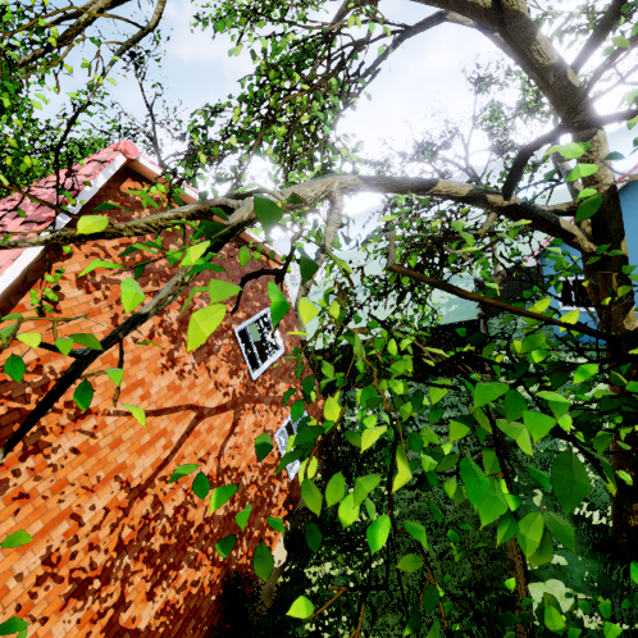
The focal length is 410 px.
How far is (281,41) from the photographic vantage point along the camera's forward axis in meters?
4.82

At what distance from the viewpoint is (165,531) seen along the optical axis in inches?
276

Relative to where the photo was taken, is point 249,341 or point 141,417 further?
point 249,341

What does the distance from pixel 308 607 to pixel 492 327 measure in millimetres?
21381

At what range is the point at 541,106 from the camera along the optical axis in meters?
10.5

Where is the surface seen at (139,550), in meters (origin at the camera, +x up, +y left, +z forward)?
(-3.66, 2.82, 6.49)

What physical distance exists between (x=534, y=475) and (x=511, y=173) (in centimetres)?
435

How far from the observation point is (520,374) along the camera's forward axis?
6.82 feet

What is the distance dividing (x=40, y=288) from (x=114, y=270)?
1.64 metres

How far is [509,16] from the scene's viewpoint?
491 centimetres

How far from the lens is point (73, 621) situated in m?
5.42

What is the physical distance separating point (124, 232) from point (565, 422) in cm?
316

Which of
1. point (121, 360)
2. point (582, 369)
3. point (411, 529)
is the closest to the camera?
point (411, 529)

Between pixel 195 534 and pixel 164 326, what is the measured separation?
12.9ft

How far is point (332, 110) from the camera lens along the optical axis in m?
5.61

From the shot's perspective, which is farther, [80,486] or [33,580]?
[80,486]

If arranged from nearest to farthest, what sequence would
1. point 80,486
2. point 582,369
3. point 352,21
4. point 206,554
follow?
point 582,369
point 352,21
point 80,486
point 206,554

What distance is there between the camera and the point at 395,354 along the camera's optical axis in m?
2.78

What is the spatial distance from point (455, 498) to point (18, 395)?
564 cm

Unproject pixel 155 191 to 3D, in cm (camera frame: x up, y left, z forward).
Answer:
(143, 184, 477)

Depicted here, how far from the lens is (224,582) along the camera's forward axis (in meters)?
7.99

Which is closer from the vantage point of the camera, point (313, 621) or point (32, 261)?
point (32, 261)

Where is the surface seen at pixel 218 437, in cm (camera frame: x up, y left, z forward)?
(-253, 212, 873)
